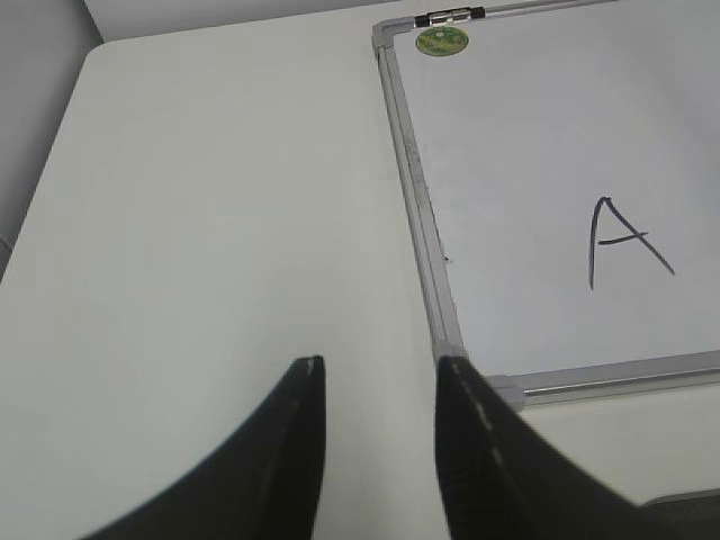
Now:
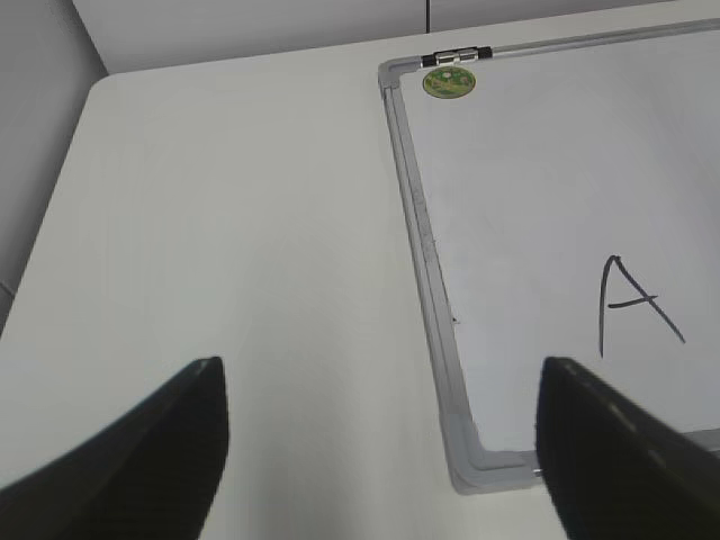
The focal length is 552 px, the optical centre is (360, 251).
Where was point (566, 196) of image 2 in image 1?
[557, 143]
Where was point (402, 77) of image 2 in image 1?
[395, 37]
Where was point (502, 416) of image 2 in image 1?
[493, 345]
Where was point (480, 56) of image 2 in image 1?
[473, 16]
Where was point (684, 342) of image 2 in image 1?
[674, 275]
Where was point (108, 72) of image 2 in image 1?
[103, 39]
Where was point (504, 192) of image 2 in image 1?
[496, 141]
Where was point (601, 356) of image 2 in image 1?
[591, 288]
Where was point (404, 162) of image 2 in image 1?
[397, 115]
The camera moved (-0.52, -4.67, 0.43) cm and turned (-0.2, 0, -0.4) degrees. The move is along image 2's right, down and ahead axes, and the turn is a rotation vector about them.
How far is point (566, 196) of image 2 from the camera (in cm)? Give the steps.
Same point in image 1: (557, 143)
Lens distortion: small
With the camera's turn undone = (557, 143) rotated by (0.2, 0, 0.4) degrees = (558, 142)
Shift in y = 142 - 196 = -54 px
Pixels from centre = 142 - 251 = -109 px
Depth = (focal length × move down - pixels from centre × move ahead) / shift = (552 × (-4.67) - (-109) × 0.43) / (-54) = (-2577.84 - (-46.87)) / (-54) = -2530.97 / (-54) = 46.9 cm
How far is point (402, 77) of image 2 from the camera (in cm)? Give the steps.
Same point in image 1: (395, 37)
Lens distortion: small
With the camera's turn undone = (395, 37) rotated by (0.2, 0, 0.4) degrees = (397, 35)
Shift in y = 35 - 77 = -42 px
Pixels from centre = 35 - 251 = -216 px
Depth = (focal length × move down - pixels from centre × move ahead) / shift = (552 × (-4.67) - (-216) × 0.43) / (-42) = (-2577.84 - (-92.88)) / (-42) = -2484.96 / (-42) = 59.2 cm
